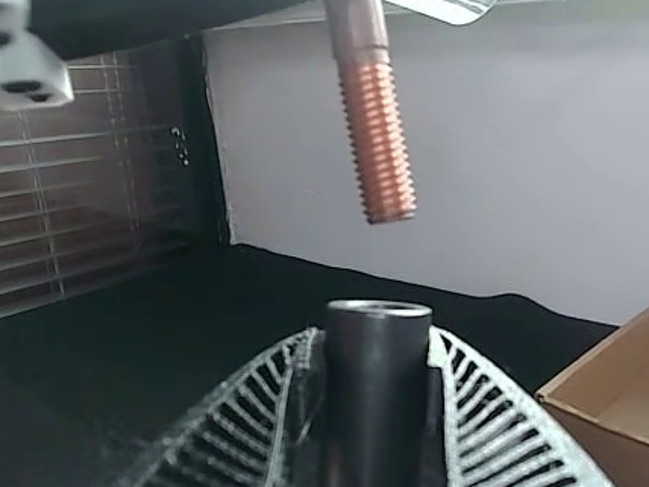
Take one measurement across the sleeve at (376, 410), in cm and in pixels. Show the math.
Real size ≈ 2.0 cm
Endpoints: (322, 407), (426, 413)
Apparent size = √((426 − 322)² + (413 − 407)²) = 104 px
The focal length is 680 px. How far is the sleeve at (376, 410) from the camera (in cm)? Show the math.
Distance = focal length × real size ÷ apparent size = 680 × 2.0 ÷ 104 = 13.1 cm
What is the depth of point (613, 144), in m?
0.485
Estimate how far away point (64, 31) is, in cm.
12.0
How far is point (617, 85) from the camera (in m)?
0.472
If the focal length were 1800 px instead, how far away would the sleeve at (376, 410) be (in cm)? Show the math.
Distance = focal length × real size ÷ apparent size = 1800 × 2.0 ÷ 104 = 34.6 cm
